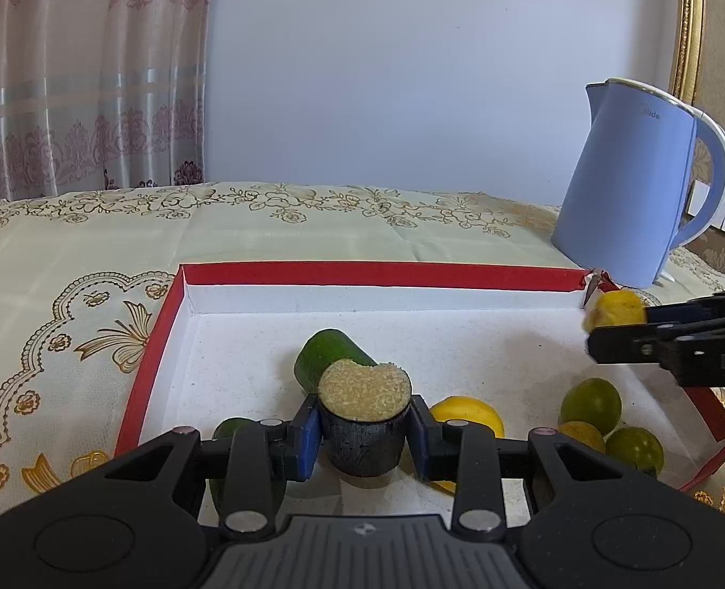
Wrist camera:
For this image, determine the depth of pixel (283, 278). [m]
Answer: 0.245 meters
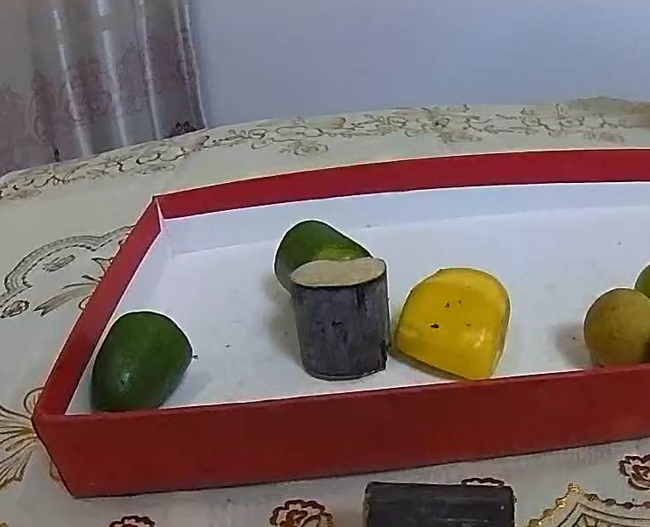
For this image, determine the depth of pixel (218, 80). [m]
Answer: 1.321 meters
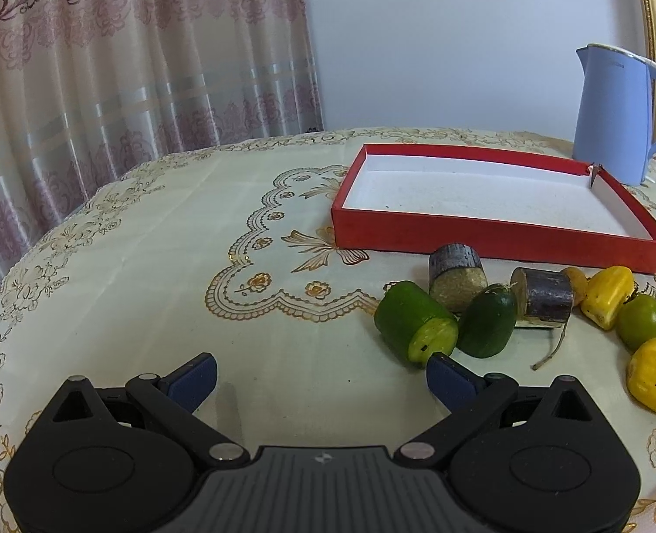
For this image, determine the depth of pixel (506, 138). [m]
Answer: 0.525 meters
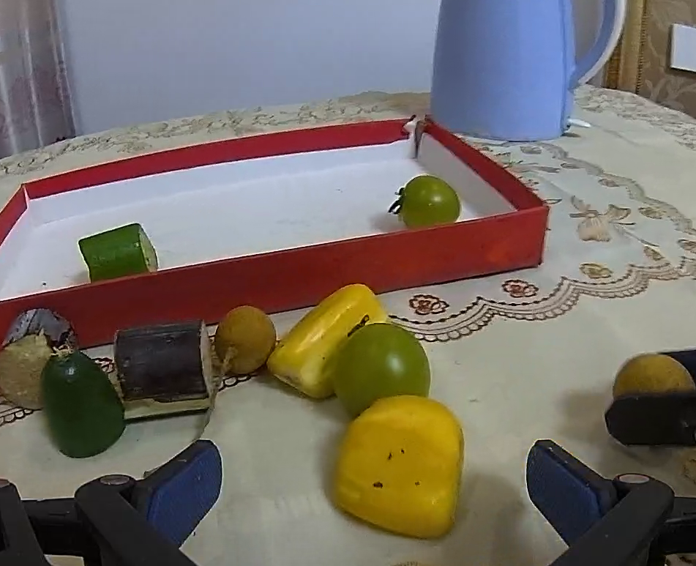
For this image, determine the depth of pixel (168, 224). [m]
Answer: 0.351 meters
